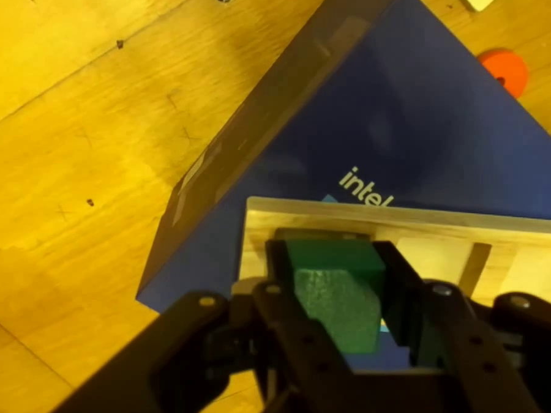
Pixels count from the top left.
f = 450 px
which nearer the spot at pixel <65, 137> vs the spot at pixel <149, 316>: spot at pixel <65, 137>
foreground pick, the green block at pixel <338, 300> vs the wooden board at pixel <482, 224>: green block
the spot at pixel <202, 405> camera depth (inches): 4.5
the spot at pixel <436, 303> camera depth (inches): 4.8
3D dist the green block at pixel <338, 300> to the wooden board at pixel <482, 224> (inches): 3.1
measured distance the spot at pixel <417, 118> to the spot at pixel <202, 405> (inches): 5.0
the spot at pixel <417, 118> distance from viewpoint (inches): 6.8
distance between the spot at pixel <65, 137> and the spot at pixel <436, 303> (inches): 10.4
